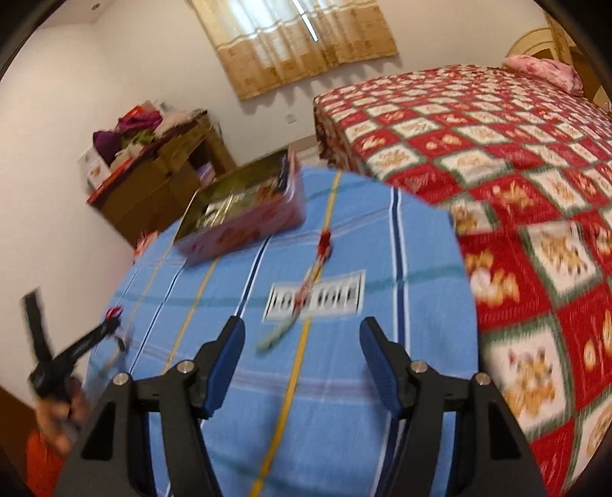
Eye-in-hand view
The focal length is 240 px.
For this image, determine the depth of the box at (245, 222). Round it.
0.28 meters
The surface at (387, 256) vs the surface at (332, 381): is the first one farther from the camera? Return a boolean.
True
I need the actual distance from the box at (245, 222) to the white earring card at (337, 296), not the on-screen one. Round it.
0.15 meters
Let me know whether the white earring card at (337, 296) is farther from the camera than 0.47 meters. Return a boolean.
False
